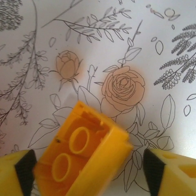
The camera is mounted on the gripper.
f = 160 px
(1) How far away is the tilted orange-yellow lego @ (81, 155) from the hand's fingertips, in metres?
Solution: The fingertips are 0.024 metres from the tilted orange-yellow lego @ (81, 155).
